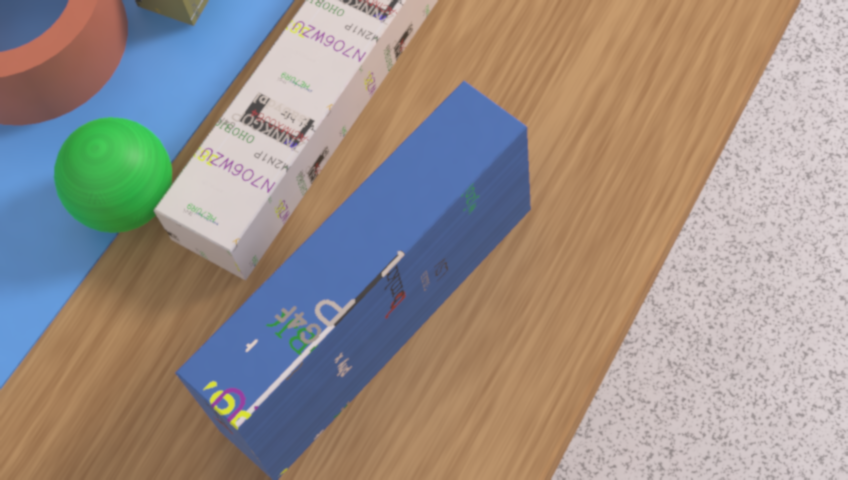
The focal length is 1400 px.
Prompt: what depth is the box @ (364, 281) at
Use millimeters.
Response: About 592 mm from the camera.

Prompt: In the actual world, the ball @ (112, 174) is how far from the surface at (114, 195) in millimeters?
Response: 10 mm or so.

Prompt: Between the ball @ (112, 174) and the surface at (778, 280), which is nearer the lens?
Response: The ball @ (112, 174) sits closer.

Prompt: What's the range from the camera to the surface at (793, 248) in millimeters?
Response: Estimated at 1324 mm.

Prompt: How far off is the surface at (290, 428) from whoever took this picture in millimeters?
Response: It's roughly 619 mm from the lens.

Prompt: What distance is the surface at (520, 214) from the camera at in millimeters?
Response: It's roughly 685 mm from the lens.

